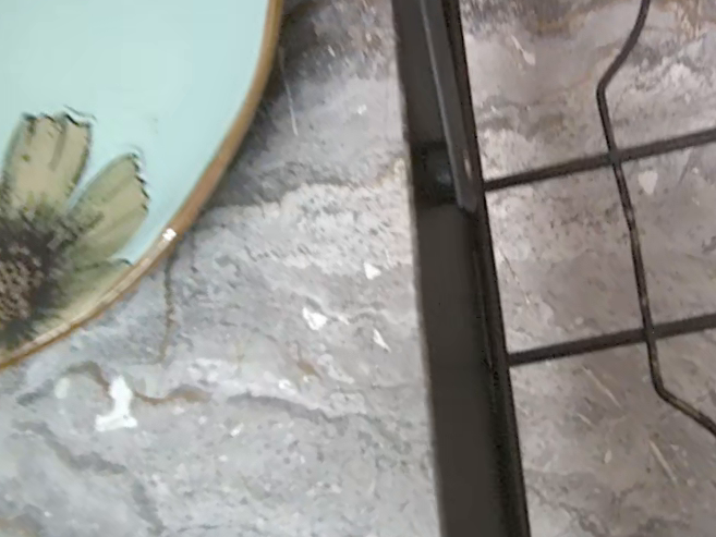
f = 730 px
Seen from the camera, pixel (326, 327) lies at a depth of 20.2 cm.
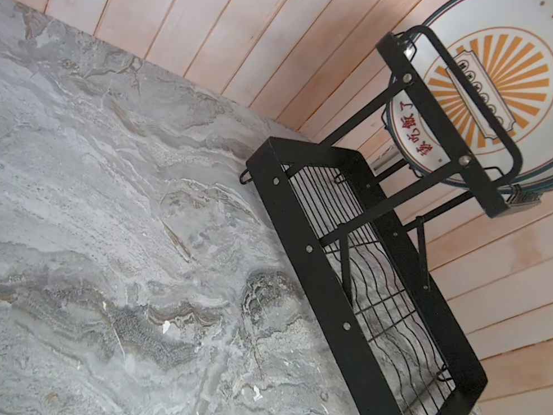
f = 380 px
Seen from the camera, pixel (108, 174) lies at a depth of 38.8 cm.
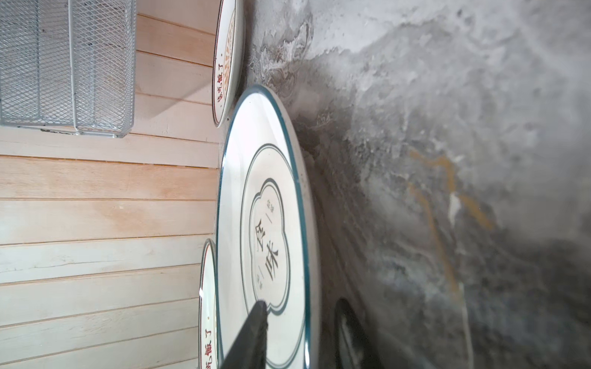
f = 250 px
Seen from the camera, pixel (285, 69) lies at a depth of 16.7 cm.
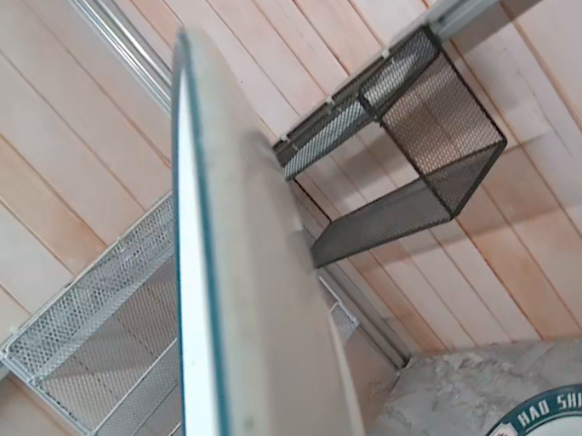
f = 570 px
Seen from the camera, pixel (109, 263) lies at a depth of 69.7 cm.
